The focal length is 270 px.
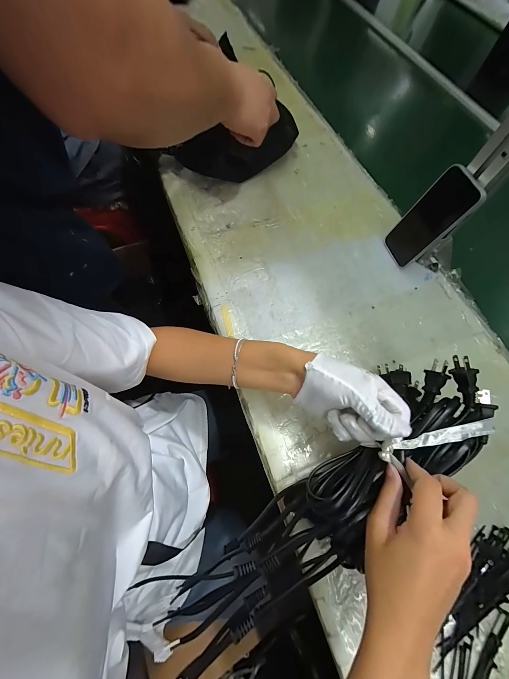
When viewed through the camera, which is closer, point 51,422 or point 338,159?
point 51,422

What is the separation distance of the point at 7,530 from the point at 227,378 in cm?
22.7

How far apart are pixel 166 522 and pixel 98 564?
15.9cm

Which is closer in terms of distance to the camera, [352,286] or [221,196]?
[352,286]

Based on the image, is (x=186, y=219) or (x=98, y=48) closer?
(x=98, y=48)

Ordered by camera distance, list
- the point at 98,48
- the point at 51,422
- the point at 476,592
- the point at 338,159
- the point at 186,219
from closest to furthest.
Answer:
1. the point at 98,48
2. the point at 51,422
3. the point at 476,592
4. the point at 186,219
5. the point at 338,159

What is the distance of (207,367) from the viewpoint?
34.8 cm

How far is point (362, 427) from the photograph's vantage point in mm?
272

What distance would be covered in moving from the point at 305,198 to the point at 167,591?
71.5 cm

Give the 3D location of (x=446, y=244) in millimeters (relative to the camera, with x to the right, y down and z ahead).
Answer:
(338, -167, 472)

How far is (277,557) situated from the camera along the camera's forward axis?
27.8 cm

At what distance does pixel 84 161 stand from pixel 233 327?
752 mm

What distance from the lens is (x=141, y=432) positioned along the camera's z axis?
307mm

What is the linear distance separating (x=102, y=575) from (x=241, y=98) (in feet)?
1.874

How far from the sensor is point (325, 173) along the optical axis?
1.904 ft

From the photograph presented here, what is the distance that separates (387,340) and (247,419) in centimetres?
25.1

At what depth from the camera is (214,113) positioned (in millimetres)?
308

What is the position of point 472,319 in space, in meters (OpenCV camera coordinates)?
(0.360, -0.032, 0.444)

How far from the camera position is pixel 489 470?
1.173 feet

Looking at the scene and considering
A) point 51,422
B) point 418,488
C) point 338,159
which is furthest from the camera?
point 338,159

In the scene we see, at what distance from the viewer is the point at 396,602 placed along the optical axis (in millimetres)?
205

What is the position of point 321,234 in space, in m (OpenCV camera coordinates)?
(0.127, -0.199, 0.511)

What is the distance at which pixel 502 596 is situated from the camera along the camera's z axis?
11.91 inches
